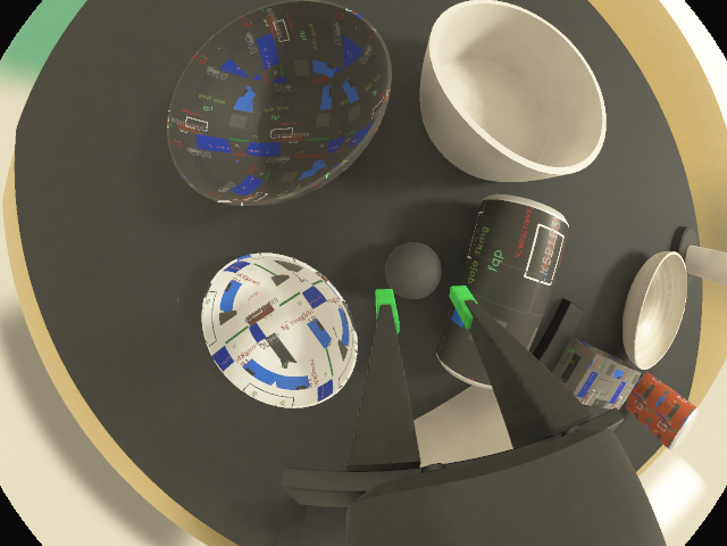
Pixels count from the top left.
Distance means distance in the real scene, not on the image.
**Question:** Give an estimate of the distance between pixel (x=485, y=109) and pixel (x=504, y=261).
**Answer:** around 12.6 cm

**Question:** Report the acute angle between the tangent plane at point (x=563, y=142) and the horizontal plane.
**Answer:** around 86°

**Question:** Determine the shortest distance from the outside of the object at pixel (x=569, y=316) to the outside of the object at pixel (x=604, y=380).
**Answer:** around 1.5 cm

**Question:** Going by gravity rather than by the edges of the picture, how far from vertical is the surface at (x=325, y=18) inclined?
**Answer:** around 11°

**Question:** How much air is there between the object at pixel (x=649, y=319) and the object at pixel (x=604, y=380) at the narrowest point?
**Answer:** around 0.5 cm

